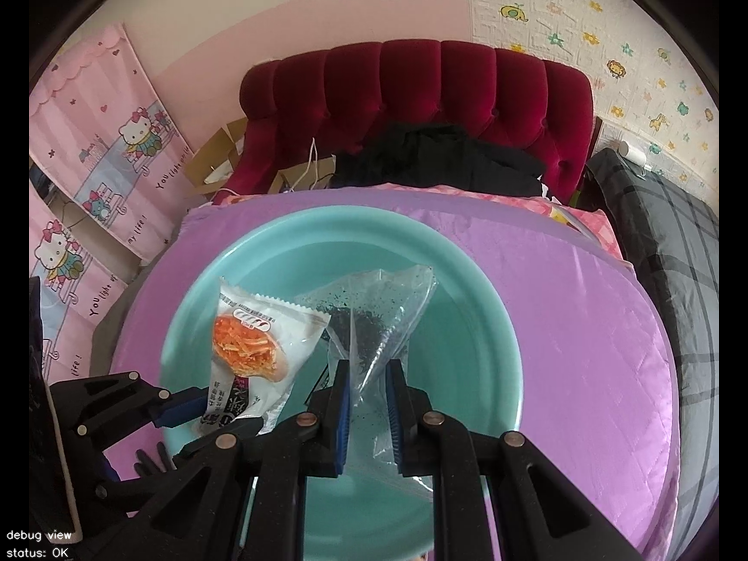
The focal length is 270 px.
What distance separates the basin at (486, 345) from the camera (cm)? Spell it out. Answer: sixteen centimetres
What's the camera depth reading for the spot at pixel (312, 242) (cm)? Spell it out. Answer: twenty-three centimetres
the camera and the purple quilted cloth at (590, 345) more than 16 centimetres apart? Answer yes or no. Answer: yes
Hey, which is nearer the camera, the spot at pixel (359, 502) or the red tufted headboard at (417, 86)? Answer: the spot at pixel (359, 502)
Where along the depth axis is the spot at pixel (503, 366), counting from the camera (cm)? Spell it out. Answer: fourteen centimetres
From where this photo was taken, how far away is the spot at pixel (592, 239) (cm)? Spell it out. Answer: twenty-seven centimetres
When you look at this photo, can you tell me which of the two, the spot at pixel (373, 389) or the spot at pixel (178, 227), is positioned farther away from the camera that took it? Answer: the spot at pixel (178, 227)
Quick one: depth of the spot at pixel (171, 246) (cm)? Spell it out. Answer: thirty-seven centimetres
